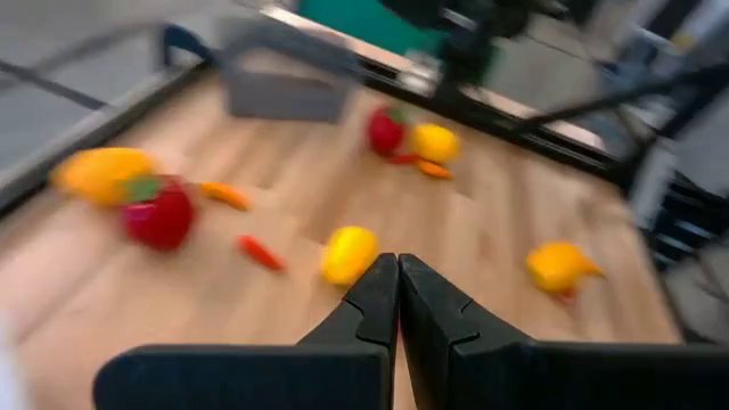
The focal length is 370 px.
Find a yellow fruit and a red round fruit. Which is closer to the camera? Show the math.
Yellow fruit: at (92, 174), depth: about 32.9 cm
Red round fruit: at (385, 129), depth: about 50.8 cm
Comparison: 32.9 < 50.8
Answer: yellow fruit
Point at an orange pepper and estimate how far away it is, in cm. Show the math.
Position in the image: (216, 189)
Endpoints: (201, 183), (247, 203)
Size in pixels = sqrt((247 - 201)^2 + (203 - 183)^2) = 50 px
True size: about 5.4 cm
Distance from the camera = focal length * true size / size in pixels = 370 * 5.4 / 50 = 40.0 cm
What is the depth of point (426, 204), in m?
0.497
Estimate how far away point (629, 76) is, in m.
2.318
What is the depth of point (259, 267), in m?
0.365
